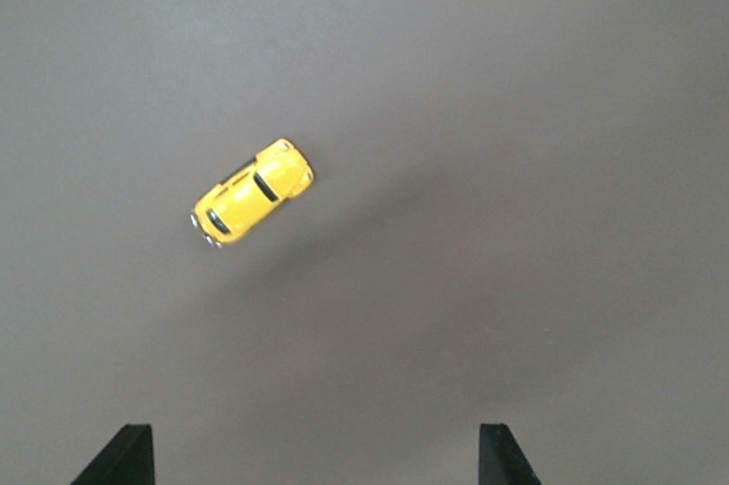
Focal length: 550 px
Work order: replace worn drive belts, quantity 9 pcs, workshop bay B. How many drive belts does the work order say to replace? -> The work order calls for 9 pcs.
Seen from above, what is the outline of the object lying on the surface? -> It has an elongated outline with rounded corners.
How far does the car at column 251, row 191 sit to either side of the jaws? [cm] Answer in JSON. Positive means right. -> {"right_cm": -7.3}
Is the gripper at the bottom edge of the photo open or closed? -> It is open.
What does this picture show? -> A small yellow toy car lies on a plain grey surface, with two dark gripper fingers at the bottom edge.
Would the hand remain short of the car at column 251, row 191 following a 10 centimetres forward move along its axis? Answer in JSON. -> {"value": true}
